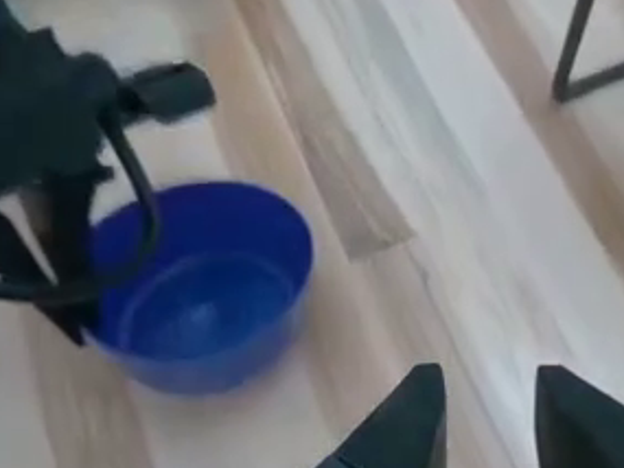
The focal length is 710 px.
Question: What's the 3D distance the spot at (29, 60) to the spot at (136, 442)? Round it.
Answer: 8 inches

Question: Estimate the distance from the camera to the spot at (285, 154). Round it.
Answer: 17 inches

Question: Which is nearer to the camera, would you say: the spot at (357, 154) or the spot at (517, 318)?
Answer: the spot at (517, 318)

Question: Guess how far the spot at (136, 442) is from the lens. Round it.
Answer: 15 inches

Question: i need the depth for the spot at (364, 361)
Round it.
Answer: 15 inches

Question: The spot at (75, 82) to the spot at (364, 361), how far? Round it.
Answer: 8 inches

